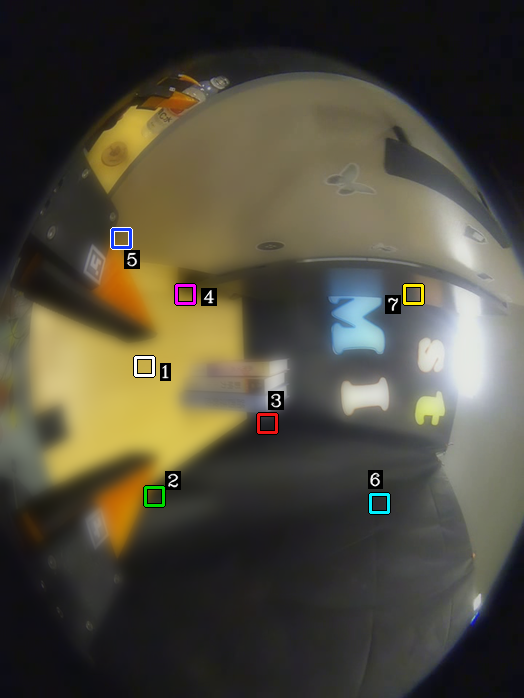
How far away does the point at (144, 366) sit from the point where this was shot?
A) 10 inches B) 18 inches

B

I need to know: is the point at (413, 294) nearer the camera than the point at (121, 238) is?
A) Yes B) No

B

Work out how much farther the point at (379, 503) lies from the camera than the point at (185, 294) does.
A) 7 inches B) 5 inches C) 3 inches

B

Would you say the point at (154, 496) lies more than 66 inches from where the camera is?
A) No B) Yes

A

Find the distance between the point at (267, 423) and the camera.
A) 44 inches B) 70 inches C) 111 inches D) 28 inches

A

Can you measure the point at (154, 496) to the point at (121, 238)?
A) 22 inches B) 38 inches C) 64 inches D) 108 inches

B

